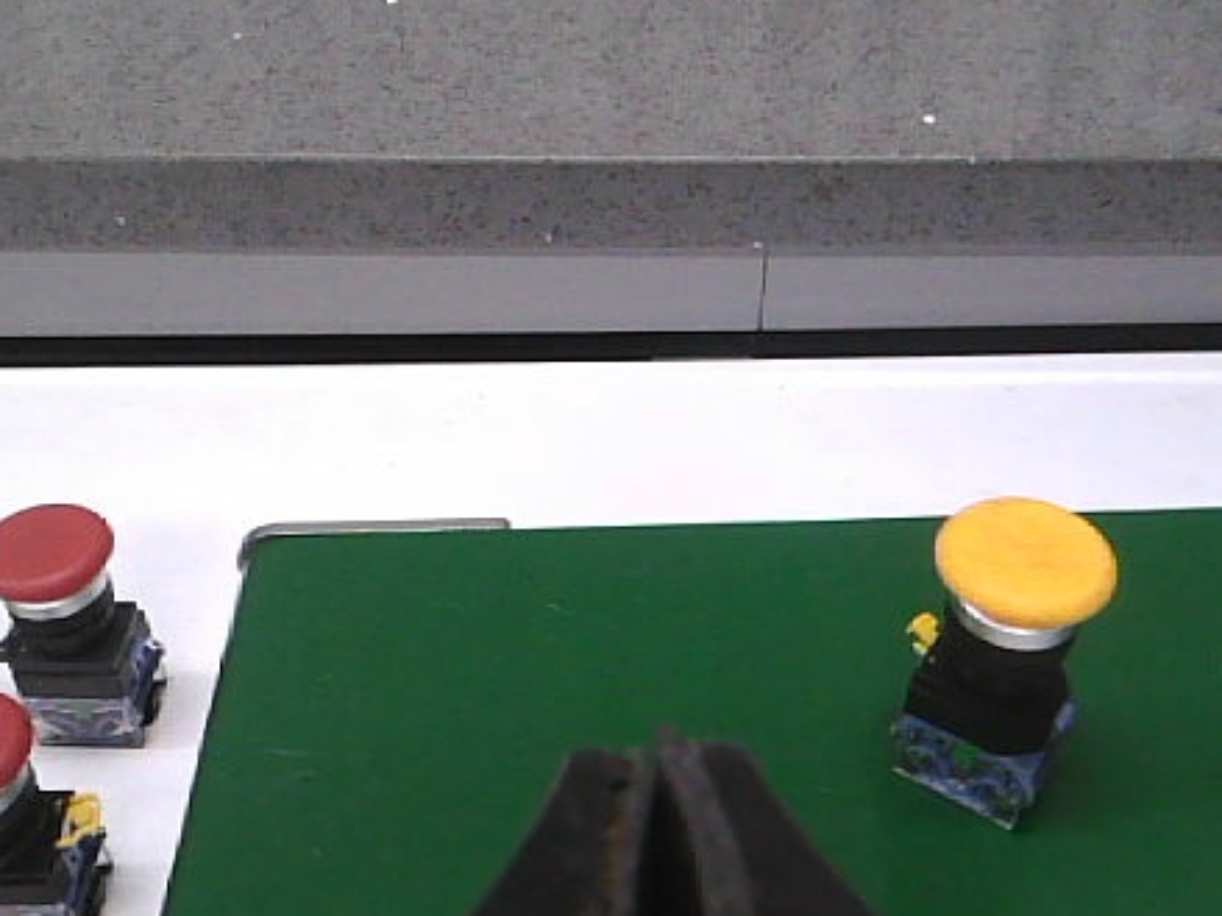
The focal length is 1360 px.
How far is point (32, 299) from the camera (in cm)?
56.7
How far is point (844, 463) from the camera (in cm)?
54.0
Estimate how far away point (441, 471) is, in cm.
53.3
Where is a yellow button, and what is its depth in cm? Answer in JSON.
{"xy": [1028, 563], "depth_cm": 29.6}
